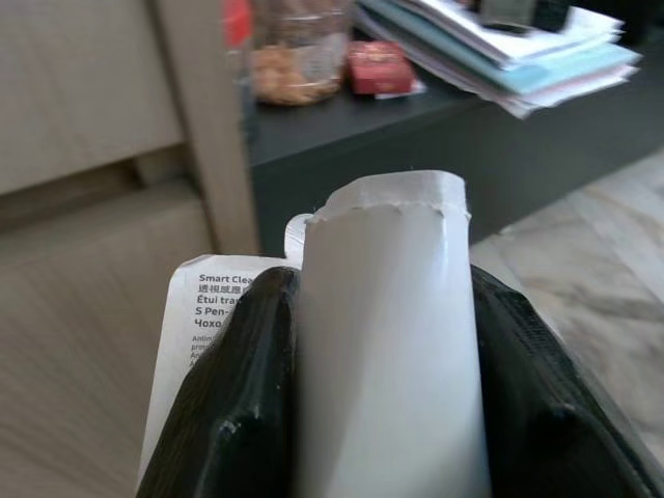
Q1. distance camera point (342, 273)
No need to be exact.
A1. Approximately 3 inches.

Q2. distance camera point (544, 212)
No need to be exact.
A2. Approximately 44 inches.

Q3. distance camera point (221, 241)
No need to be exact.
A3. Approximately 6 inches.

